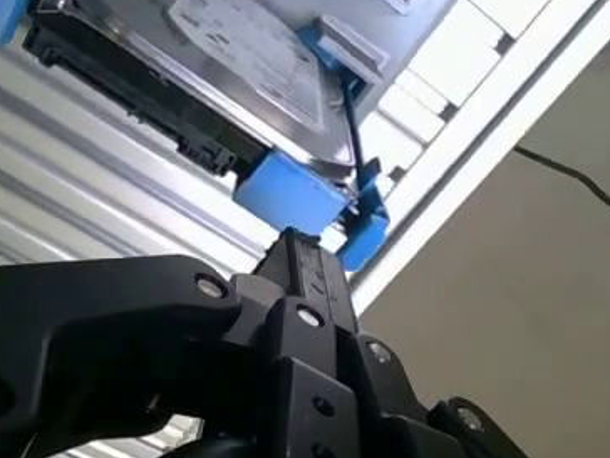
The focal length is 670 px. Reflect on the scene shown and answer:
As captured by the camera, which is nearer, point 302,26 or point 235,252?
point 302,26

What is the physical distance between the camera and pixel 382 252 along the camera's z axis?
1.233 ft

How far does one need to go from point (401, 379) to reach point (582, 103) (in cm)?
116.8

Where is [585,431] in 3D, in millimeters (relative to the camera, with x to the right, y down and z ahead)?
(654, 473, 1526)

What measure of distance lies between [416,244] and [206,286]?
27.2 cm

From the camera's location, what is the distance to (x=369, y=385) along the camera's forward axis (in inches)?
4.41

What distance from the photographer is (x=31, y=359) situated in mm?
76

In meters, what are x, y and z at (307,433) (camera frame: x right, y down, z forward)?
(0.000, 0.027, 0.085)

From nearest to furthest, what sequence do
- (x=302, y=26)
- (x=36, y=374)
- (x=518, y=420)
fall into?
(x=36, y=374) < (x=302, y=26) < (x=518, y=420)

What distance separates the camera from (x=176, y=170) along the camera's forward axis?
1.141 feet

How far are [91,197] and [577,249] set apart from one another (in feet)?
3.74

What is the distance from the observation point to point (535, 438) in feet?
5.04

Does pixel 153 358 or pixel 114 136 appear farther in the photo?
pixel 114 136

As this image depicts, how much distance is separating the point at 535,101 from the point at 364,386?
26.4 cm

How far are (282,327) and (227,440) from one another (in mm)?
27

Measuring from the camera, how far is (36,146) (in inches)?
13.33

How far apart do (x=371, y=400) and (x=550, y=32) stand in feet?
0.87

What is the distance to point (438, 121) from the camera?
34.0cm

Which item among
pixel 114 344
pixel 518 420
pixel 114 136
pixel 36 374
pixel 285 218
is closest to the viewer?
pixel 36 374

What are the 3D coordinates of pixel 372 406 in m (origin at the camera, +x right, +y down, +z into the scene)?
(0.011, 0.029, 0.107)

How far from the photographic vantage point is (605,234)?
128.4cm

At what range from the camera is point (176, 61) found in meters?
0.17
